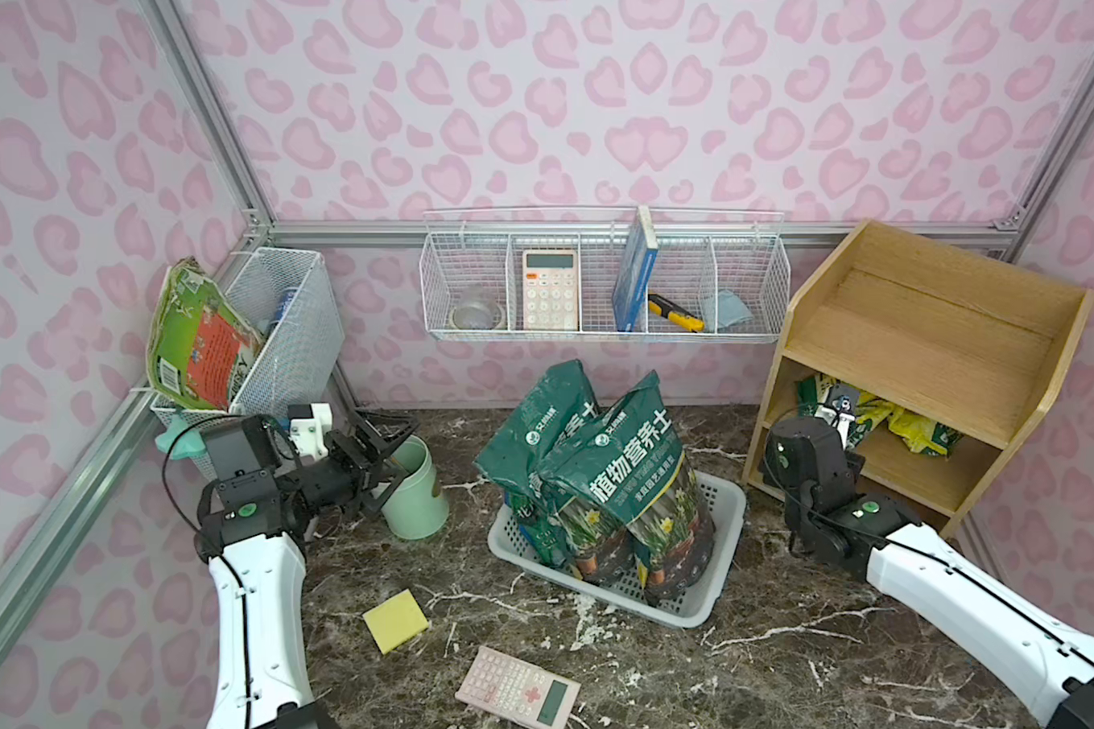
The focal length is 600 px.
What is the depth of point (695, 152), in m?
0.900
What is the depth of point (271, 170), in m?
0.903
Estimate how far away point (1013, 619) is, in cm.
47.3
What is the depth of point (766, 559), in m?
1.004
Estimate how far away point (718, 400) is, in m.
1.250
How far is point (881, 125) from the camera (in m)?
0.872
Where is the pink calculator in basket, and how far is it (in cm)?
(551, 298), 96.5 cm
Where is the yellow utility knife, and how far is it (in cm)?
(683, 316), 98.2 cm
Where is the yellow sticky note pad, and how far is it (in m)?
(391, 623), 0.936 m
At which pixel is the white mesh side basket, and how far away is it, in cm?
(299, 311), 89.0 cm
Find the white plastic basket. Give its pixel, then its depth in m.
(725, 498), 0.983 m
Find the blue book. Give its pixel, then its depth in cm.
(635, 263), 89.0 cm
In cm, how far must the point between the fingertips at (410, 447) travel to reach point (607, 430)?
26.3
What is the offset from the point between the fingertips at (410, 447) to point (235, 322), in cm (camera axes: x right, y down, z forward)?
-25.3, -17.1, 5.1
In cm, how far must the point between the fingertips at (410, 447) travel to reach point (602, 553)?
31.2
